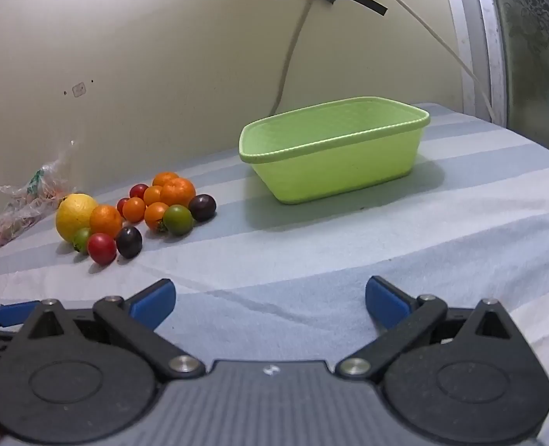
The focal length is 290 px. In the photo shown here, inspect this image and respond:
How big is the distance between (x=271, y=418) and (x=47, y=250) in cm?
43.4

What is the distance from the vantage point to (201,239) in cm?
24.5

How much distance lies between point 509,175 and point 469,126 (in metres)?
0.147

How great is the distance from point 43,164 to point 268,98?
21.69 inches

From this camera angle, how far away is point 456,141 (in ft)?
0.942

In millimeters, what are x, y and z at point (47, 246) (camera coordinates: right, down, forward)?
(-348, 46, 322)

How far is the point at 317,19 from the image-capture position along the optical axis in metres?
0.380

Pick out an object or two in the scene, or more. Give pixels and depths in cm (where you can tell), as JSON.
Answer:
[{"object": "striped cloth", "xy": [354, 259]}, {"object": "green tub", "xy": [335, 150], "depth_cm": 21.4}]

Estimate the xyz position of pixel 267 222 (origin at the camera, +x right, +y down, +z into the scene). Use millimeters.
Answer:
(-6, -1, 245)

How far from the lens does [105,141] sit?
1.560 ft

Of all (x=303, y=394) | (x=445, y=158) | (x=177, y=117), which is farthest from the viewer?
(x=177, y=117)

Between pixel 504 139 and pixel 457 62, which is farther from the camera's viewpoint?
pixel 457 62

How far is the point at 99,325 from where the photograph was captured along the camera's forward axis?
6.8 cm

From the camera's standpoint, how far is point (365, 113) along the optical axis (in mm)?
330

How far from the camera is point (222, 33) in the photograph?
388 mm

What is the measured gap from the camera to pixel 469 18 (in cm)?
32.6

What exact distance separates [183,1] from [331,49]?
0.277m

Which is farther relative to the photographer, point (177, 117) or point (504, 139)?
point (177, 117)
